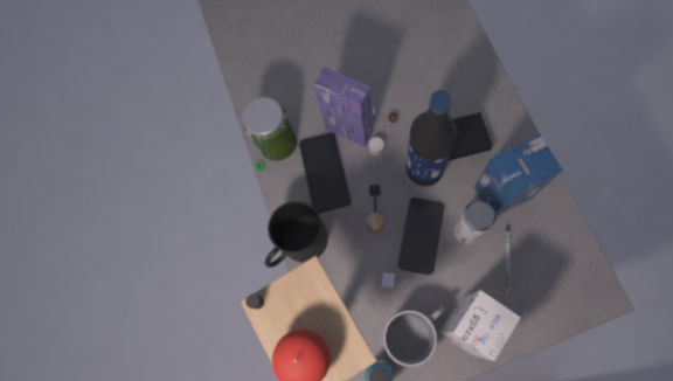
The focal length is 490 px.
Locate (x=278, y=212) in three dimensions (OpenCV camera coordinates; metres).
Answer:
(-0.100, 0.038, 0.864)

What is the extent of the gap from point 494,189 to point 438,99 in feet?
0.78

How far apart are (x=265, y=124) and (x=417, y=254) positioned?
14.35 inches

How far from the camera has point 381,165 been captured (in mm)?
973

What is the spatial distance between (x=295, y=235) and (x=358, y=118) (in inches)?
10.13

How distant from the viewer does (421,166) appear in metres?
0.85

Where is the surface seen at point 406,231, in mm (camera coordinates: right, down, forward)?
(132, 79, 923)

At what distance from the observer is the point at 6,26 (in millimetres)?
2031

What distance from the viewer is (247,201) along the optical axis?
172.7cm

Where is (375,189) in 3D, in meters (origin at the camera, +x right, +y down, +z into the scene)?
(0.077, -0.001, 0.957)

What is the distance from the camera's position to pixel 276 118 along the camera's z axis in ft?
2.86

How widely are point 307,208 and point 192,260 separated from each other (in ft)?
3.09

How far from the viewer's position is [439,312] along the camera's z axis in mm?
797

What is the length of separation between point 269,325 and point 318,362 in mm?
95

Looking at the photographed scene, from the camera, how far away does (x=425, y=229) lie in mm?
920

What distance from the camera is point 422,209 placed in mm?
932

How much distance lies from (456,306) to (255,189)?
1.02 metres

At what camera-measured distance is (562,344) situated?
1494mm
